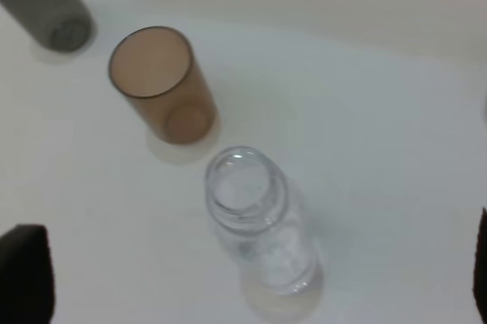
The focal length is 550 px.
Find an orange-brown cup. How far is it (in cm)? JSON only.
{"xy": [153, 69], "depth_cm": 44.8}
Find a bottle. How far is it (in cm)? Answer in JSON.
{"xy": [255, 205], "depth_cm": 31.3}
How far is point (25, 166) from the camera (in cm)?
51.4
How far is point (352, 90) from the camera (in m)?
0.506
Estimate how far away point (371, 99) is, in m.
0.498
